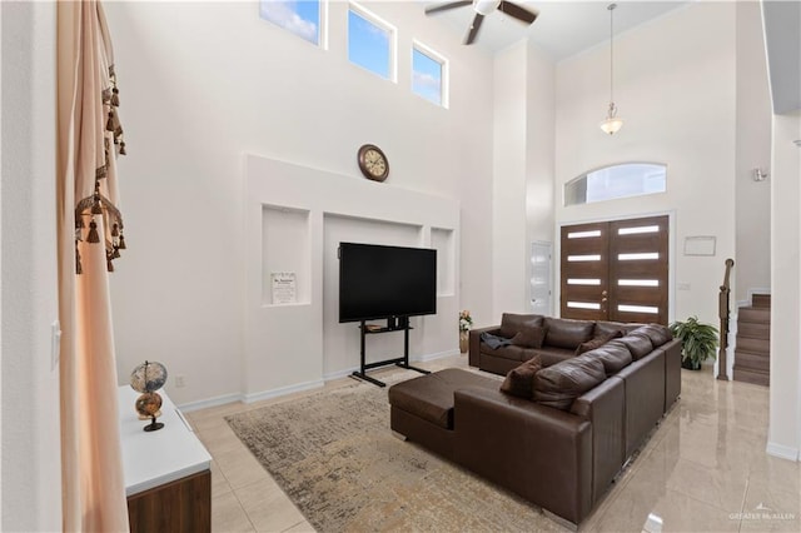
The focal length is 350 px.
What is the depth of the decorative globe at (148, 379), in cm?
200.2
